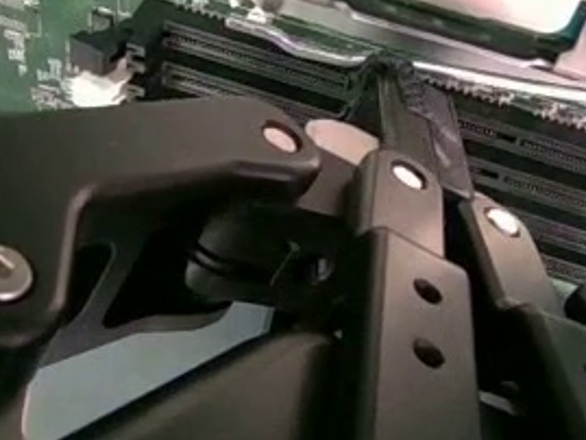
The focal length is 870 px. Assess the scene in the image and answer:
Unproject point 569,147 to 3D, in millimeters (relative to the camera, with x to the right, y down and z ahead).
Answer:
(53, -14, 162)

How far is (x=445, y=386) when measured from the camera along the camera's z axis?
0.274 ft

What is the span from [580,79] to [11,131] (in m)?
0.098

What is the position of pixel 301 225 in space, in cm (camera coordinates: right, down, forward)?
(0.1, 0.1, 11.5)

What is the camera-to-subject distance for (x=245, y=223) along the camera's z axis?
112 millimetres

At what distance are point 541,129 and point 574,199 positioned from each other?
0.018 metres

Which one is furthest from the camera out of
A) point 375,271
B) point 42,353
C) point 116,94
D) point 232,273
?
point 116,94

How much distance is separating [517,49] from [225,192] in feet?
0.220

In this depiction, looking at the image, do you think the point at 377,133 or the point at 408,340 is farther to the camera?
the point at 377,133

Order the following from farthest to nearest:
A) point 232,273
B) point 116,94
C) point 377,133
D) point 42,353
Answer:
1. point 116,94
2. point 377,133
3. point 232,273
4. point 42,353

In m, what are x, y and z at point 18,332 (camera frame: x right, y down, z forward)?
(-0.022, 0.009, 0.072)

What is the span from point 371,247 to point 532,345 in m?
0.022

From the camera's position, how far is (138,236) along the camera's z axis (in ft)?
0.333

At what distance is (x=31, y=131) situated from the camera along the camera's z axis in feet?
0.307

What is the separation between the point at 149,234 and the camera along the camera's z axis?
0.103 m

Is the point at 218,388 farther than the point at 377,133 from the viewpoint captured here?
No

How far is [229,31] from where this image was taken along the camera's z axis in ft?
0.543

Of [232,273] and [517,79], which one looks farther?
[517,79]

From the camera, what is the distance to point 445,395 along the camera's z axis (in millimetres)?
82

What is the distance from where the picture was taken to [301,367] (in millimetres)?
88

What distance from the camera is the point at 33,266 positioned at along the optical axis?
0.078 m

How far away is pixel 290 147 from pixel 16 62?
0.102 m

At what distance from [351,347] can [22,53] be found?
0.131 meters
